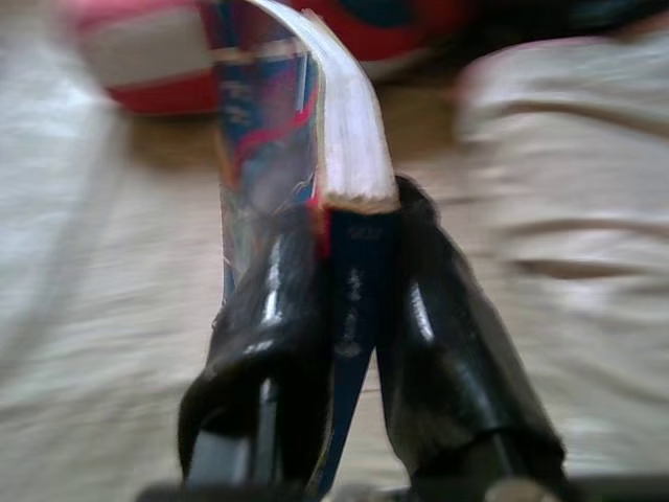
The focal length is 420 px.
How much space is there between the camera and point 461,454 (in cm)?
6.9

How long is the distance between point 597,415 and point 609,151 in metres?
0.235

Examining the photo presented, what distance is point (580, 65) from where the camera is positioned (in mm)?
454

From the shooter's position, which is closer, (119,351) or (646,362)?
(646,362)

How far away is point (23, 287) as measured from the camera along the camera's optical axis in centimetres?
52.4

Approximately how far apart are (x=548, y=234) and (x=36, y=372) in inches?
21.06

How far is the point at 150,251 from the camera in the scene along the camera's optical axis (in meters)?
0.533

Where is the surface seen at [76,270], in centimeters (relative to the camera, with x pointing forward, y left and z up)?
(53.0, 31.6, -2.9)

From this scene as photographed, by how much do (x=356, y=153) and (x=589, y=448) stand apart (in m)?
0.348

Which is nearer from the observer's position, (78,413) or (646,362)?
(646,362)

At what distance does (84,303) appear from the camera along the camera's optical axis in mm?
498

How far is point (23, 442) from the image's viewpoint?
41.0 centimetres

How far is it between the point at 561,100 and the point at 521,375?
44.5 centimetres

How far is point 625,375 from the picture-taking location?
0.293m

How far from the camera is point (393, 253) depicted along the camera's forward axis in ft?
0.232

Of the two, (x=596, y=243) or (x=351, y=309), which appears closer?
(x=351, y=309)

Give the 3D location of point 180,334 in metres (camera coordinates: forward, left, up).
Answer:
(0.455, 0.160, -0.094)

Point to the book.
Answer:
[313, 136]
